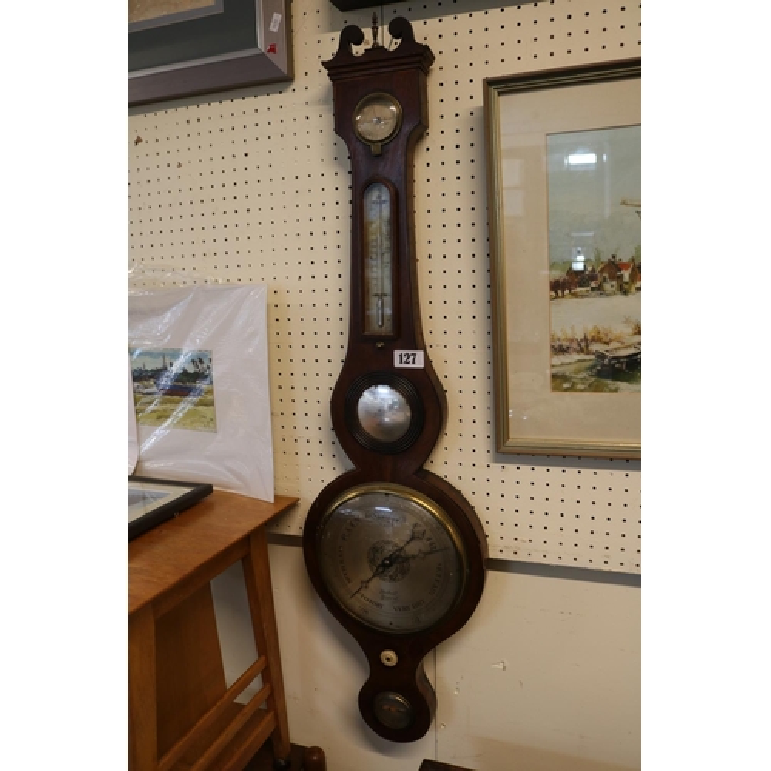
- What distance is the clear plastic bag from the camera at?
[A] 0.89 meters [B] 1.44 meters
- B
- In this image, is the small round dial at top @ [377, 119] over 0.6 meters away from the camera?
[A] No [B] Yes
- B
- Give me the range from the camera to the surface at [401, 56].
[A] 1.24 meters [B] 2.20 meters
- A
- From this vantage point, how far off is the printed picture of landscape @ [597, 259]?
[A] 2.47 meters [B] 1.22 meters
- B
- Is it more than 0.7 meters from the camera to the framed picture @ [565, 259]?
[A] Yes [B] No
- A
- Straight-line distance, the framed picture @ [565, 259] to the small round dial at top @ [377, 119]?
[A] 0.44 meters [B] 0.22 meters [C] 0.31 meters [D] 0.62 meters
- C
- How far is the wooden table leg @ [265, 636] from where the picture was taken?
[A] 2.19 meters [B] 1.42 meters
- B
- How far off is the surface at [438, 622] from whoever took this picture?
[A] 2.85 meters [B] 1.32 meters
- B
